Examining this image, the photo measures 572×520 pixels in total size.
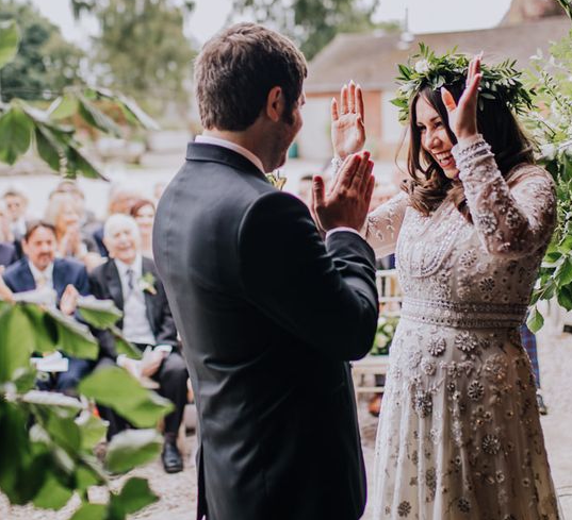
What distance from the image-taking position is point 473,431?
2.19m

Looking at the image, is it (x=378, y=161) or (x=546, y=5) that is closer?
(x=546, y=5)

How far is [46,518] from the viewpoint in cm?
439

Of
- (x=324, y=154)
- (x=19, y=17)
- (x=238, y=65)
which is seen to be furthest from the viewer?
(x=324, y=154)

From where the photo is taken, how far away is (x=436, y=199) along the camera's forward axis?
7.65 feet

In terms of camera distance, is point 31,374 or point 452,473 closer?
point 31,374

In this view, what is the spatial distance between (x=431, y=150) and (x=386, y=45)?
20.8 meters

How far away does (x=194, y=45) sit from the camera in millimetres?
28001

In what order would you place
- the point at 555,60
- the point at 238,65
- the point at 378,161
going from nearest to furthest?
the point at 238,65, the point at 555,60, the point at 378,161

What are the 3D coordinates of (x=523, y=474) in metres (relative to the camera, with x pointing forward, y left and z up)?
(2.20, -0.57, -0.51)

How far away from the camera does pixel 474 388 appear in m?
2.19

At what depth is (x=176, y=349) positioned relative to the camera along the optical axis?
17.4ft

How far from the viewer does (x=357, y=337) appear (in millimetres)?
1510

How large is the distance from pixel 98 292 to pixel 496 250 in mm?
3542

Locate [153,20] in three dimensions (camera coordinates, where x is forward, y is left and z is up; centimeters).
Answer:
(2706, 390, 708)

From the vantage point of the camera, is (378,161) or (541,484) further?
(378,161)

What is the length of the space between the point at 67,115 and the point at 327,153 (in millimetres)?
20906

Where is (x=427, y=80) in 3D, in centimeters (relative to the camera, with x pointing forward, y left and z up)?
(229, -35, 45)

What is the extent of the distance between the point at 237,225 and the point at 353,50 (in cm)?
2241

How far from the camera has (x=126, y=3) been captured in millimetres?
27071

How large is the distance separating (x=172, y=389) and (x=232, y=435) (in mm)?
3611

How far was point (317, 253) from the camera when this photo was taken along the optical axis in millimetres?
1483

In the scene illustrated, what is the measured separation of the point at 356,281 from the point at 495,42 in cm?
353
